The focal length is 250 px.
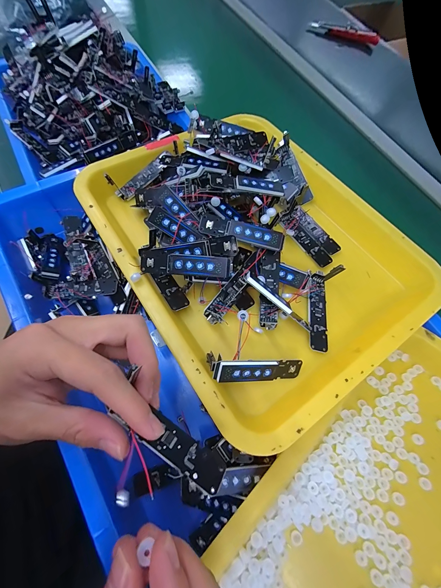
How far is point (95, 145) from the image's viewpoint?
0.351 m

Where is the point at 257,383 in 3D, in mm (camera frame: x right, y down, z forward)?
(33, 80, 222)

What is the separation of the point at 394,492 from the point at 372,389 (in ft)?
0.270

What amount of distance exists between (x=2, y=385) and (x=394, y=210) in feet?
2.508

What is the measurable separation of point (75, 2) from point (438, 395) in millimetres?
921

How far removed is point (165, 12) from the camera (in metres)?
1.154

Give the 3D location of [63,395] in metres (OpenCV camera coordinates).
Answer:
(-0.092, 0.059, 0.146)

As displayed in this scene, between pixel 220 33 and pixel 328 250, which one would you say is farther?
pixel 220 33

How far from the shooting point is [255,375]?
0.655 feet

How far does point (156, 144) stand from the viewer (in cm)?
29.7

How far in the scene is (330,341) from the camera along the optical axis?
232 mm

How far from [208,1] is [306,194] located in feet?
4.349

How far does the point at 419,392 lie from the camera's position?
0.250 m

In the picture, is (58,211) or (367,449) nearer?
(367,449)

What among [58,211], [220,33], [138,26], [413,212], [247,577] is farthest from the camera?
[138,26]

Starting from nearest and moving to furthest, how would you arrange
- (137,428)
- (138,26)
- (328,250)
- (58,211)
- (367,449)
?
(137,428), (367,449), (328,250), (58,211), (138,26)

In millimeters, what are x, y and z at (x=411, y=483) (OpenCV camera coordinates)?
(163, 162, 212)

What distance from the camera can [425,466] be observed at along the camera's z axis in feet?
0.708

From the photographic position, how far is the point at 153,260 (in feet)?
0.717

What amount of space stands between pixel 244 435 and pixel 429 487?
175mm

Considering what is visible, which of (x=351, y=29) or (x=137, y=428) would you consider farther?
(x=351, y=29)

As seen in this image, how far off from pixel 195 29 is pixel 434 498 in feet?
5.797

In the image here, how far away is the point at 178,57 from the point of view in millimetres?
1386
